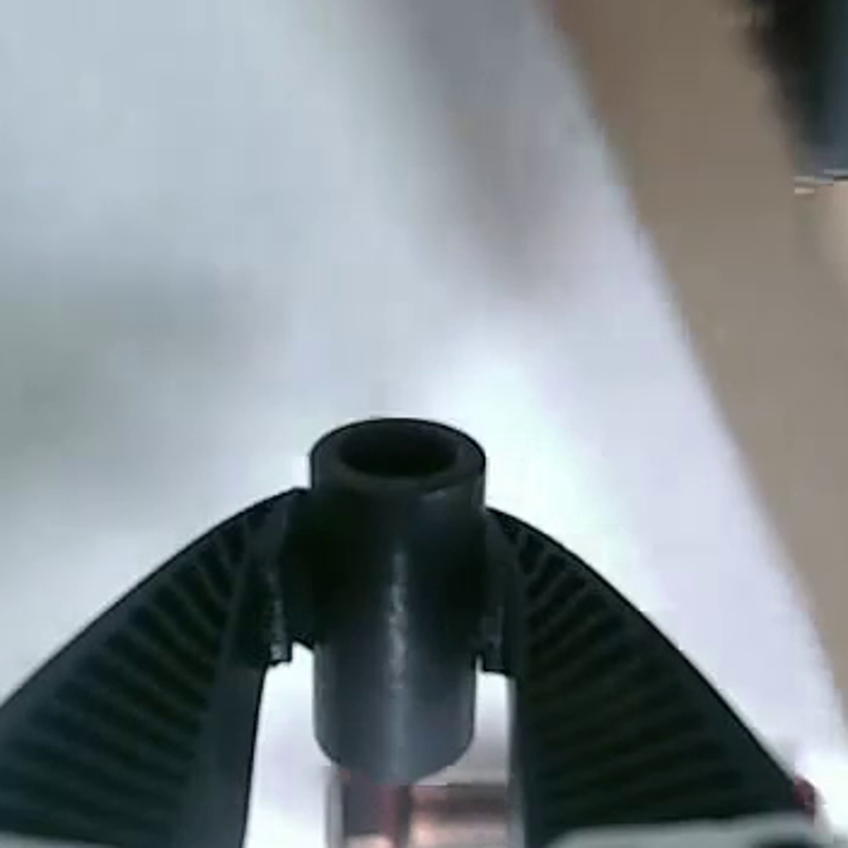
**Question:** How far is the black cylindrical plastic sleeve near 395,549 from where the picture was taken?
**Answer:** 12 centimeters

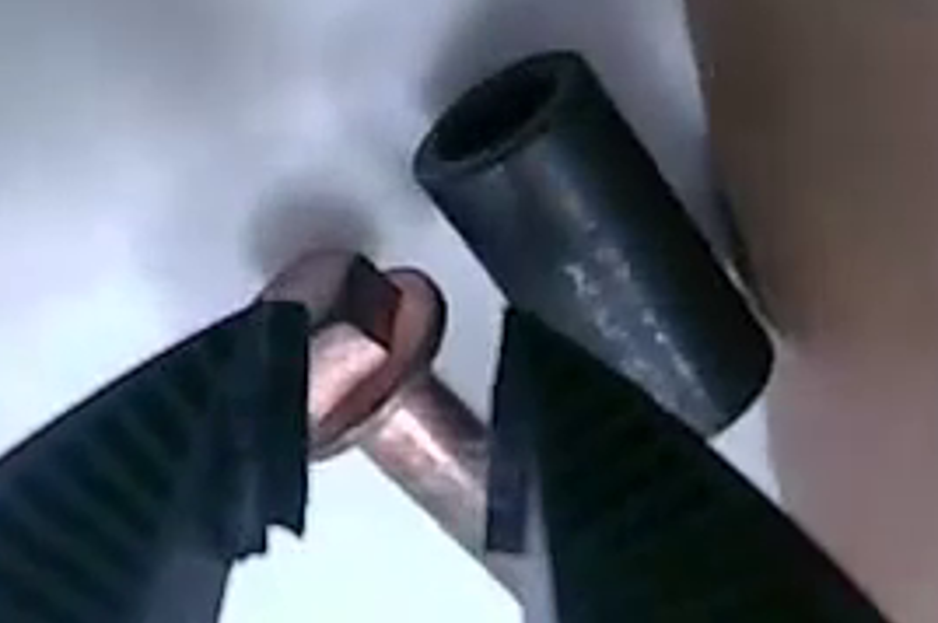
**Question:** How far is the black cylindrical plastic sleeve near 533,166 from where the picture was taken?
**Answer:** 14 centimeters

